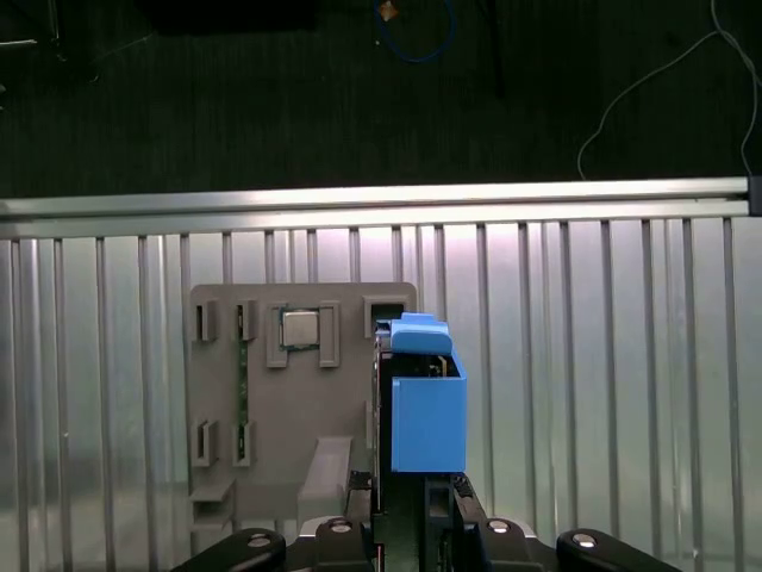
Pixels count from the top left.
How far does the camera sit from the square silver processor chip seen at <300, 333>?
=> 420 mm.
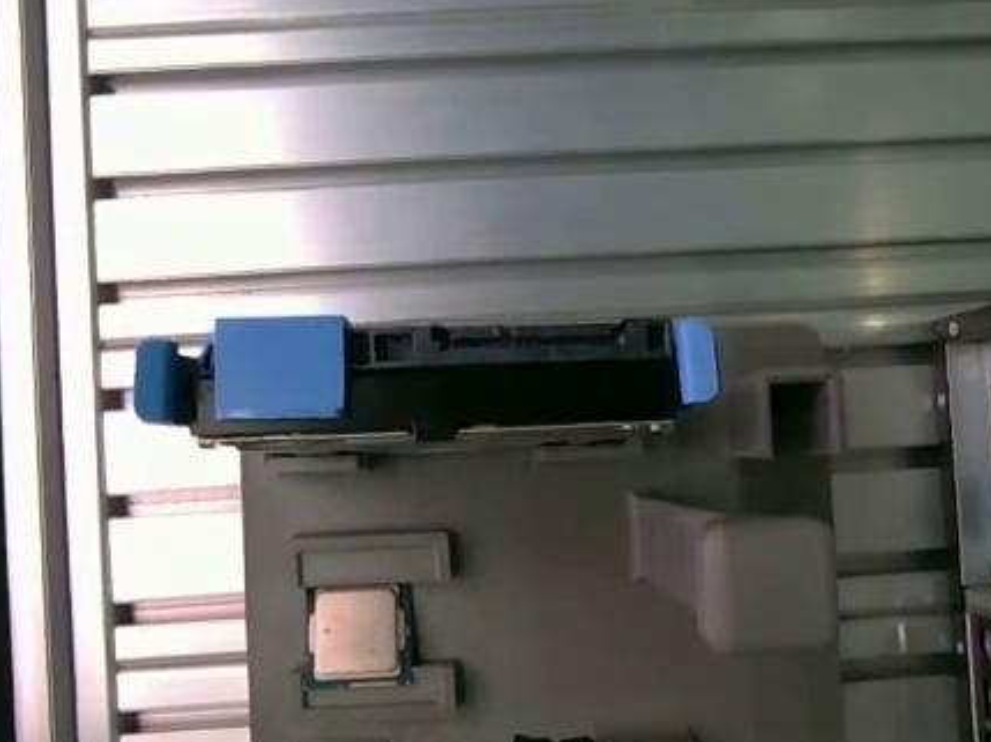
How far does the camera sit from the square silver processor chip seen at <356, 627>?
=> 323 mm.
